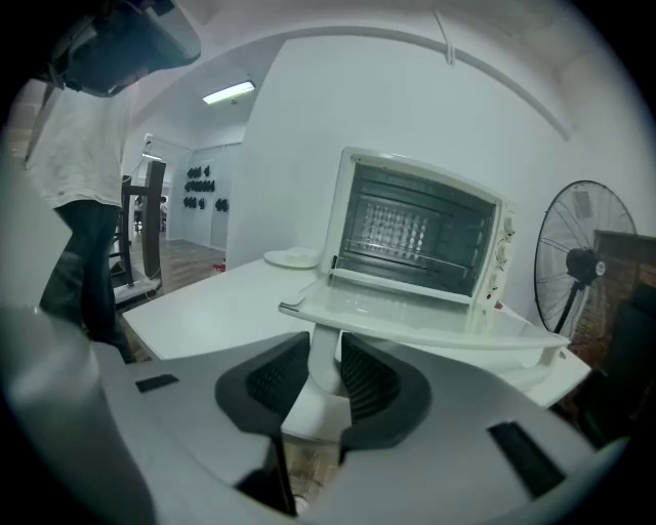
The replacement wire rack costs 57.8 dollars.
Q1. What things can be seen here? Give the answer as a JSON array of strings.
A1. ["toaster oven", "white plate", "white table", "fan", "person", "gripper fingers", "ceiling light"]

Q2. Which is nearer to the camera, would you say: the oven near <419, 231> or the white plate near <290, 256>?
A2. The white plate.

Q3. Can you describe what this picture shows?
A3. A gripper faces a white toaster oven with its door open on a white table, with a plate and a fan nearby and a person standing at the left.

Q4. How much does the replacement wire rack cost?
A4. 57.8 dollars

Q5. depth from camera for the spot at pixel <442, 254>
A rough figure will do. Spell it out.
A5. Forty-three centimetres.

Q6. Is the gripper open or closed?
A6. The gripper is open.

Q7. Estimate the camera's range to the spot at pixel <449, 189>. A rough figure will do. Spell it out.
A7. Twenty-five centimetres.

